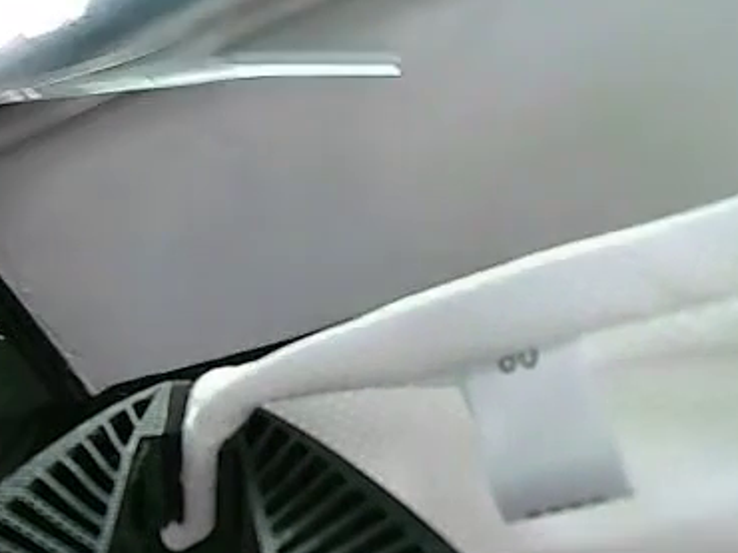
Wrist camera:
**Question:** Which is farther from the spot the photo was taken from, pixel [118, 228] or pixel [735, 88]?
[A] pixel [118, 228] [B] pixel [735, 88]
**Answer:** [A] pixel [118, 228]

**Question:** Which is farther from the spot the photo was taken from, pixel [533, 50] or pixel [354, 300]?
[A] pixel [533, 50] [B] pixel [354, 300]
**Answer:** [B] pixel [354, 300]

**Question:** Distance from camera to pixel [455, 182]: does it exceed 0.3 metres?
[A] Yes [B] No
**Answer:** [A] Yes

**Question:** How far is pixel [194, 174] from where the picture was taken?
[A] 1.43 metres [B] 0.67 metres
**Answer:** [B] 0.67 metres

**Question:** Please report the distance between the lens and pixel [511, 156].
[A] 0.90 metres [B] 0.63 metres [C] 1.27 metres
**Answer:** [B] 0.63 metres

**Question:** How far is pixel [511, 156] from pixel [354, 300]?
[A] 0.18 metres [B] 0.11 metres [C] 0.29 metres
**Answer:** [A] 0.18 metres

